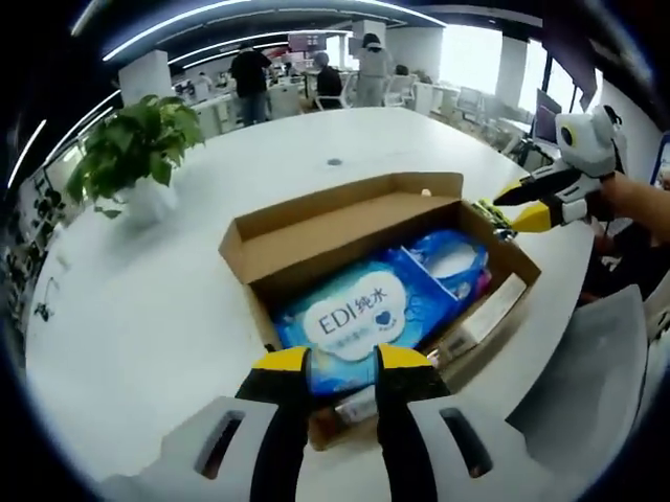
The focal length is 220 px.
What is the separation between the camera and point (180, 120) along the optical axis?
1.081 feet

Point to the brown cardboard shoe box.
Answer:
(335, 225)

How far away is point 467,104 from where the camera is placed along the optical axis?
3.236m

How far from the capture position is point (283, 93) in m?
2.327

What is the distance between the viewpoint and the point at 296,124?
77.9cm

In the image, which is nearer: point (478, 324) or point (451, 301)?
point (478, 324)

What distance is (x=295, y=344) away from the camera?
0.660 ft

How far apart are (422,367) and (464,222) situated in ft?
0.834

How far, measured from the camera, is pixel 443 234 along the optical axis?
0.267 m

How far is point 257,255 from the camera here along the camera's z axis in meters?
0.241

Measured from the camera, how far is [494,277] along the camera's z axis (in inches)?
9.99

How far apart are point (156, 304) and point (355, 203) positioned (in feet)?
1.257

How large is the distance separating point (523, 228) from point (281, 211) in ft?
1.060

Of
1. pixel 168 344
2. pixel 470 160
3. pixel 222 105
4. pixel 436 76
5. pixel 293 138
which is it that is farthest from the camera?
pixel 436 76

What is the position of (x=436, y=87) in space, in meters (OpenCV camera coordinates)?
(1.831, -3.191, 3.205)

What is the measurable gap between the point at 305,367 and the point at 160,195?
0.524m

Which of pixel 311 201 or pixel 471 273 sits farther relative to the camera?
pixel 311 201

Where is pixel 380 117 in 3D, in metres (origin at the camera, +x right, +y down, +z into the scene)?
(0.167, -0.587, 0.852)

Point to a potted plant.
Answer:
(135, 146)
